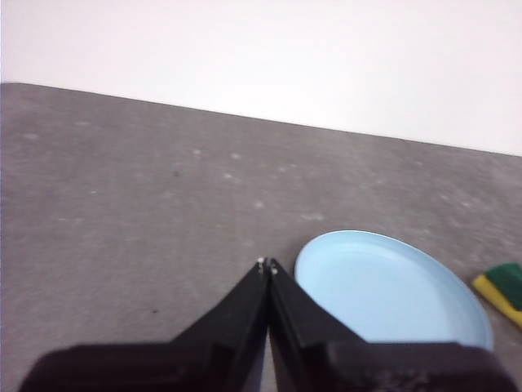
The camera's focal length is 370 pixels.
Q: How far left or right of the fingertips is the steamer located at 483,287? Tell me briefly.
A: I don't see any steamer in this image.
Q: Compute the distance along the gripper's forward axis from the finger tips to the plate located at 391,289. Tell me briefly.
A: To be level with the plate located at 391,289, the gripper must still advance 9.4 inches.
